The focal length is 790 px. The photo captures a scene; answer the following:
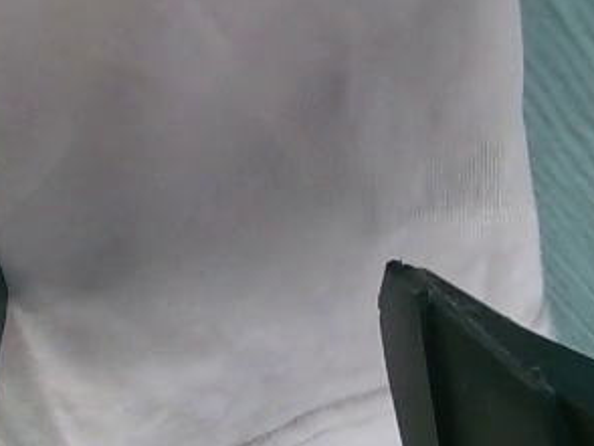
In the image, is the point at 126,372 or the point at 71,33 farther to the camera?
the point at 126,372

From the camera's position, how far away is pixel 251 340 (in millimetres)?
176

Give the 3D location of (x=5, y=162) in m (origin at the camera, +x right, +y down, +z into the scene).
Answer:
(-0.052, -0.011, 0.136)

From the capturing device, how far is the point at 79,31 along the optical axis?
0.424 feet

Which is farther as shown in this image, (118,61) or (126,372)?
(126,372)

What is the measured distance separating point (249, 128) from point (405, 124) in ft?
0.108

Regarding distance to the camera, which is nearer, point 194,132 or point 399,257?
point 194,132

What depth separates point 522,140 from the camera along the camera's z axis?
0.174 meters

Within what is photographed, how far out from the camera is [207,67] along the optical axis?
5.54 inches

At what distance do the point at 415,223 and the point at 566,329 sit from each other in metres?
0.062

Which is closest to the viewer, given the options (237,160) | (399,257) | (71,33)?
(71,33)

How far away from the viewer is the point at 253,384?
0.597 feet

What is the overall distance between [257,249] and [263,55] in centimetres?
4.2

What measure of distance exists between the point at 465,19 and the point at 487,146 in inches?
1.16

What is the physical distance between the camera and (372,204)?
169 mm

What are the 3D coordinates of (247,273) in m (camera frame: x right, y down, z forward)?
(-0.011, 0.010, 0.167)

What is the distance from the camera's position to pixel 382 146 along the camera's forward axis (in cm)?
16.2

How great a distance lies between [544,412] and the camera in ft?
0.289

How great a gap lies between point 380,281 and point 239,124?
53 millimetres

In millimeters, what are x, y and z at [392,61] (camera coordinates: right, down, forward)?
(18, -31, 154)

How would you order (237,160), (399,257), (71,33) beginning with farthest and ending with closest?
(399,257) > (237,160) > (71,33)

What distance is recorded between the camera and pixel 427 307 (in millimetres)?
132

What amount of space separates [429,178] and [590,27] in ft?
0.145
